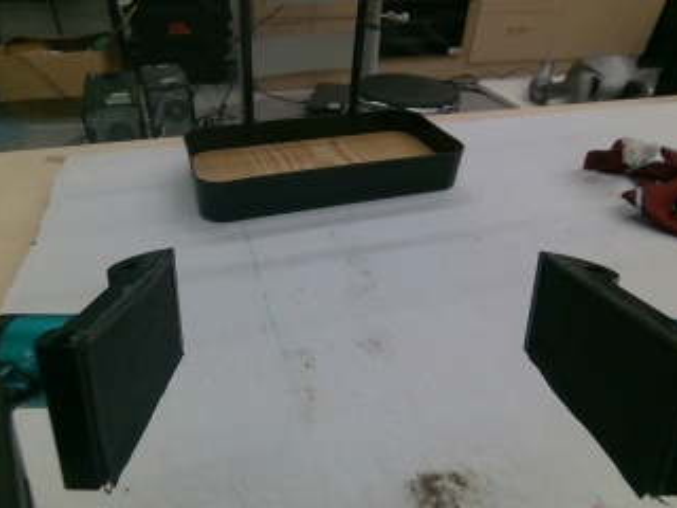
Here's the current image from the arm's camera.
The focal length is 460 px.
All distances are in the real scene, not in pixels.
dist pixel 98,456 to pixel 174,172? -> 33.0 cm
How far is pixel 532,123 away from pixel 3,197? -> 51.2 cm
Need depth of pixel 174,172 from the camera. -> 36.6 cm
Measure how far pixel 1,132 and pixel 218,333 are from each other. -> 238.1 cm
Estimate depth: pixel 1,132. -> 198.3 cm
